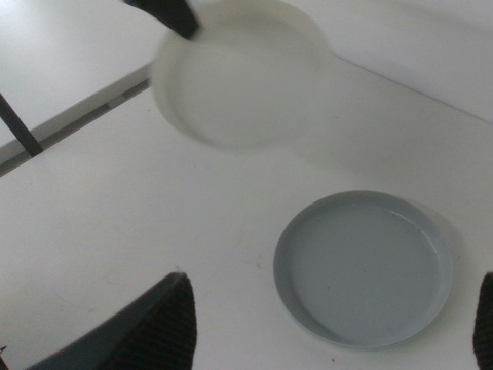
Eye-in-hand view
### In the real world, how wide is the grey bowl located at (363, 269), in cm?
Close to 18.0 cm.

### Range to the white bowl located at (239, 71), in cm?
49.0 cm from the camera.

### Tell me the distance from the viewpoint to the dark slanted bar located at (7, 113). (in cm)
59.0 cm.

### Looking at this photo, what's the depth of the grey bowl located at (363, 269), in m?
Roughly 0.489 m.

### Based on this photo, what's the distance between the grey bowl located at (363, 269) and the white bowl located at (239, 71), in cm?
24.6 cm

